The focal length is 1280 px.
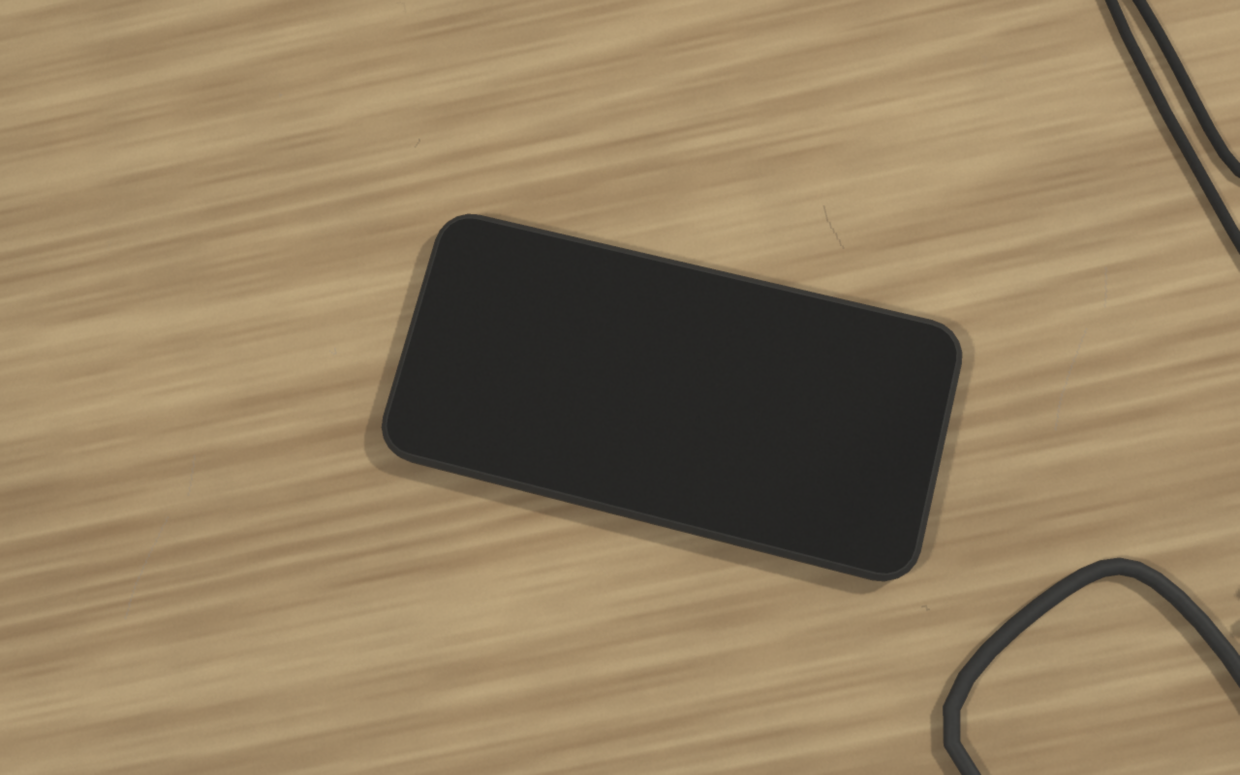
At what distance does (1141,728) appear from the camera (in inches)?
13.65

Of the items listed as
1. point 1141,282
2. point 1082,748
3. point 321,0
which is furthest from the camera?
point 321,0

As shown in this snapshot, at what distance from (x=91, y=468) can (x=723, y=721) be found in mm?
199

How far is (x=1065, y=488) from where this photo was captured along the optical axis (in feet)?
1.18

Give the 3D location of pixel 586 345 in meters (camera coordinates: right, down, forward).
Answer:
(-0.010, -0.012, 0.368)

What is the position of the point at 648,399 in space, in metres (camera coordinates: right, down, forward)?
(0.008, 0.003, 0.364)

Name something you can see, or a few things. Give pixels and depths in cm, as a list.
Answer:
- phone [676,395]: 36.4 cm

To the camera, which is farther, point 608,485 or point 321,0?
point 321,0

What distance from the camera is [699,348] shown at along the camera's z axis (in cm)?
36.6

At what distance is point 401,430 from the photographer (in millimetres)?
367

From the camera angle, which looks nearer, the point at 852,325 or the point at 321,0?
the point at 852,325

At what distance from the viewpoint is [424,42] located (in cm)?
39.8

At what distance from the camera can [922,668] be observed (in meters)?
0.35

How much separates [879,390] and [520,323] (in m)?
0.10

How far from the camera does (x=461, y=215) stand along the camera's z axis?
1.245 ft

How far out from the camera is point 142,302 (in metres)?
0.39

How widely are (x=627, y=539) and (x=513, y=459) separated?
3.9 cm

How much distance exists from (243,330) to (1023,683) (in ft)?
0.81
